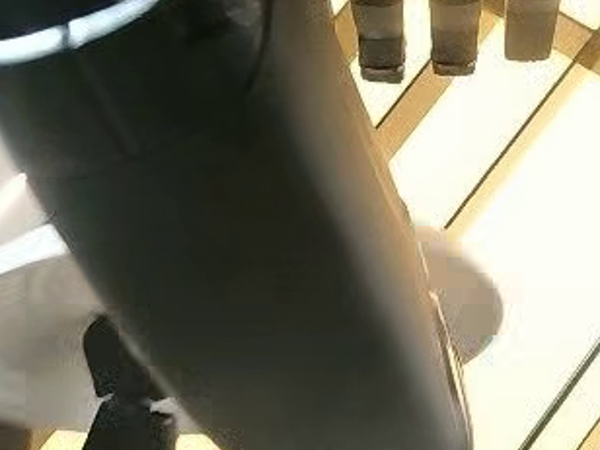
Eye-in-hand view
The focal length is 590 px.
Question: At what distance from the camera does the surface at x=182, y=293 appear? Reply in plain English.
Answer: Estimated at 69 mm.

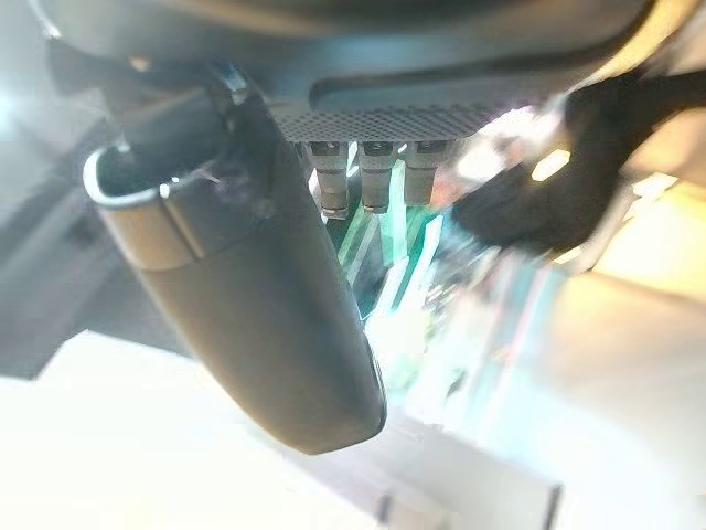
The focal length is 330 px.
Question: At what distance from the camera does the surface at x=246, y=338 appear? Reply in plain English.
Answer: Estimated at 63 mm.

